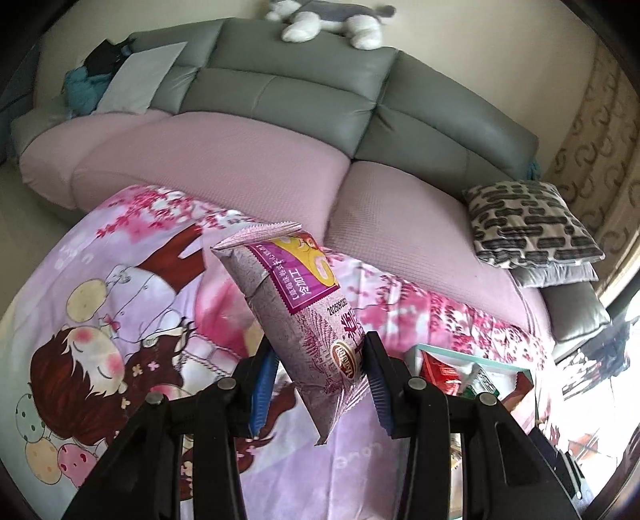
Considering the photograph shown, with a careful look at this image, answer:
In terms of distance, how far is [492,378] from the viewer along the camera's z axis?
0.311 meters

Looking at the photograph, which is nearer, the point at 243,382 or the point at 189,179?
the point at 243,382

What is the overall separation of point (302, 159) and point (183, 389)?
1.986 ft

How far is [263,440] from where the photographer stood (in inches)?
7.54

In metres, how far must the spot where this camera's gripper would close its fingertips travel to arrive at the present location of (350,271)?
0.253

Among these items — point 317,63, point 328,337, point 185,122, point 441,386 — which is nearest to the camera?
point 328,337

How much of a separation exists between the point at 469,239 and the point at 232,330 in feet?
1.958

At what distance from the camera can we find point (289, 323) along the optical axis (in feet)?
0.315

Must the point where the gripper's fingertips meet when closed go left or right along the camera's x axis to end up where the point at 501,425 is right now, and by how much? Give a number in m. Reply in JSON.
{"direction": "right", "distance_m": 0.057}

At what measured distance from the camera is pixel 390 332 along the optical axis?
317mm

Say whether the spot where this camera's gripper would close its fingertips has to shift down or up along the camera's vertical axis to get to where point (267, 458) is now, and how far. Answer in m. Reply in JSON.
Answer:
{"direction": "down", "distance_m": 0.138}

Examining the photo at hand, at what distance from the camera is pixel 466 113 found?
0.700 meters

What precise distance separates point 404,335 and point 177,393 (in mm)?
288

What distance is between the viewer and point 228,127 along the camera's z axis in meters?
0.646

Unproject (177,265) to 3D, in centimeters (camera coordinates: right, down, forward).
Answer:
(-18.0, -1.3, 27.4)

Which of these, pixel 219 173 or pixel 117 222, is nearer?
pixel 117 222

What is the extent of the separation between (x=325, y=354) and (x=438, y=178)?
910mm

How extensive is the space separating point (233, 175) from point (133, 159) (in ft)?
0.976

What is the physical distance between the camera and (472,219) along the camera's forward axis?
59.9 cm

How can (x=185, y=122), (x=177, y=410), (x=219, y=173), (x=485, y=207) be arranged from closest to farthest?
1. (x=177, y=410)
2. (x=219, y=173)
3. (x=485, y=207)
4. (x=185, y=122)

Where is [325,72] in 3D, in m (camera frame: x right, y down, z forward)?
(0.023, -0.770, 0.698)

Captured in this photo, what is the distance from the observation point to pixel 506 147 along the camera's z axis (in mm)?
728

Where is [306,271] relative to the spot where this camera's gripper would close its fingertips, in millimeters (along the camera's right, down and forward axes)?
(-5, -36, -25)

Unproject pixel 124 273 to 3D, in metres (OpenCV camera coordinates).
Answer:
(-0.241, -0.002, 0.234)

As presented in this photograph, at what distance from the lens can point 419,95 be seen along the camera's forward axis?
28.23 inches

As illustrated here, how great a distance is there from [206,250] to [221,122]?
63.1 cm

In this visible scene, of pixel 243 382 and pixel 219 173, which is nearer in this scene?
pixel 243 382
